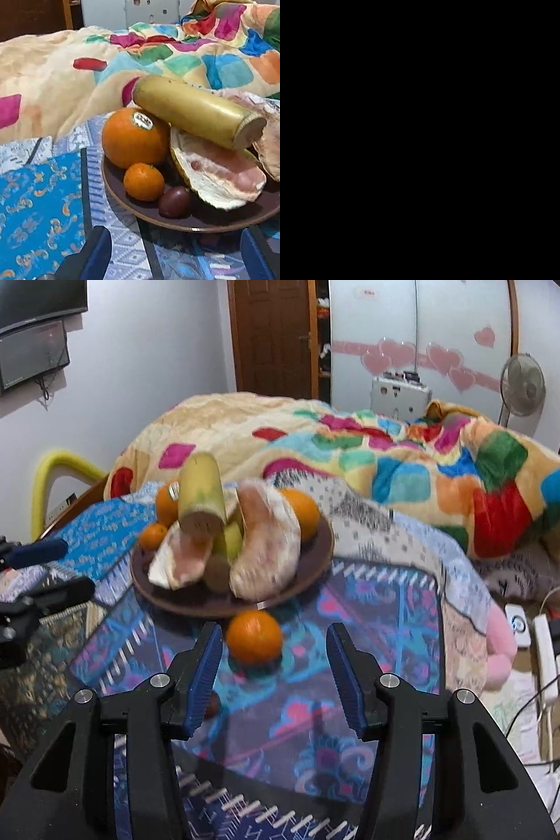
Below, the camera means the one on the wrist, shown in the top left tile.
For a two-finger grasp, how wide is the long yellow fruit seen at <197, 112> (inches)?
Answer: My estimate is 1.5 in.
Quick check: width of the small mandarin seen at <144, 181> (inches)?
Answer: Around 1.3 in, I'd say.
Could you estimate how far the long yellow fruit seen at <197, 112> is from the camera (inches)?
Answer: Looks like 7.3 in.
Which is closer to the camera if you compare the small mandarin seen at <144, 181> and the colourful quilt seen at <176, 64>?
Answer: Pretty sure it's the small mandarin.
